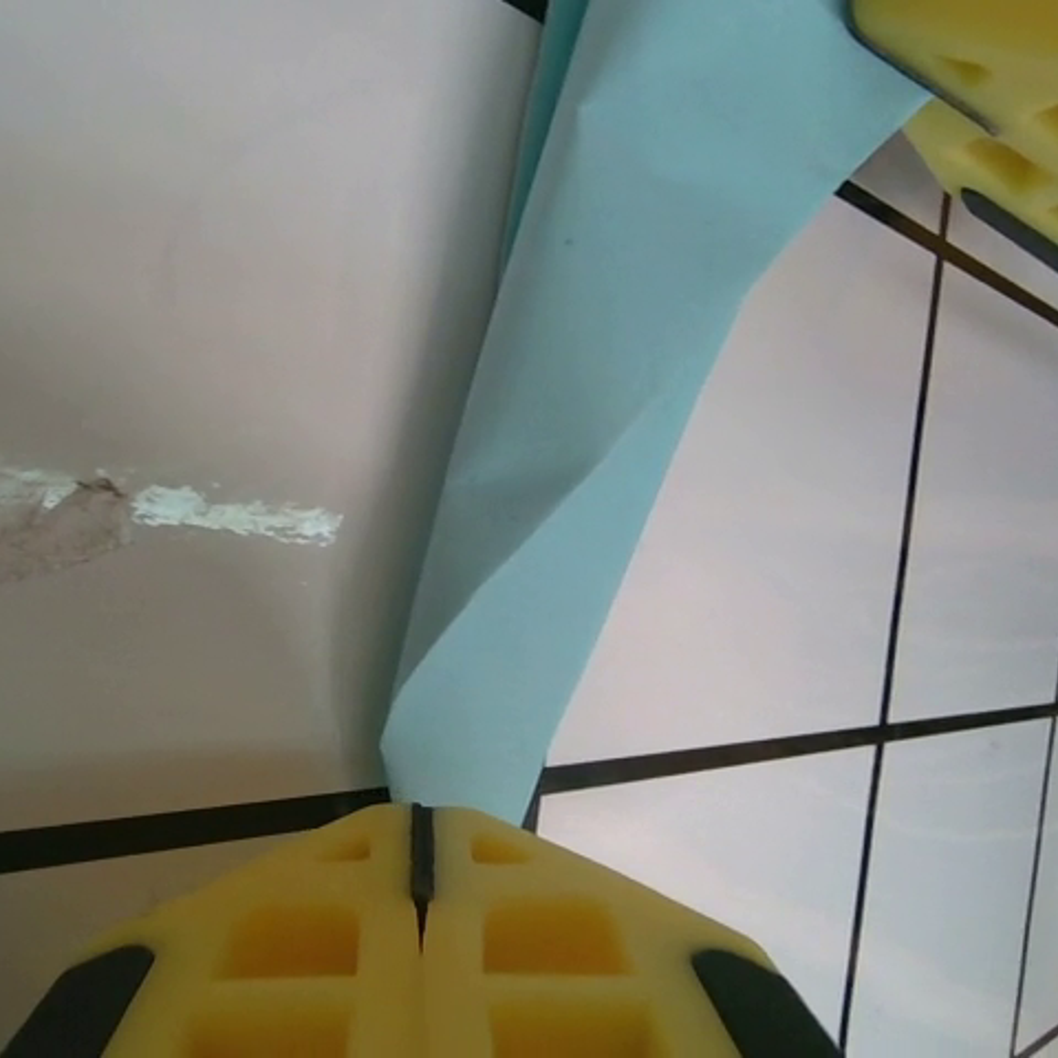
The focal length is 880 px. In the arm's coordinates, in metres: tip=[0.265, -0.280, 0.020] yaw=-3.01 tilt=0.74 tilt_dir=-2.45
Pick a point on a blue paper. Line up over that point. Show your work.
Blue paper: pixel (710, 122)
Where the gripper would land: (357, 813)
Offset right in the image: about 0.041 m
Offset up in the image: about 0.083 m
Image right, in the arm's axes = (cos(yaw), sin(yaw)) = (cos(-3.01), sin(-3.01)) = (-0.991, -0.131)
Image up, in the arm's axes = (-sin(yaw), cos(yaw)) = (0.131, -0.991)
Move = offset right * image right + offset up * image up = 0.041 * (-0.991, -0.131) + 0.083 * (0.131, -0.991) = (-0.030, -0.088) m
Goal = tip + move = (0.265, -0.280) + (-0.030, -0.088) = (0.235, -0.368) m
Distance to move = sqrt((-0.030)^2 + (-0.088)^2) = 0.093 m
Lined up already (within 0.02 m)? 0.093 >= 0.02, so no
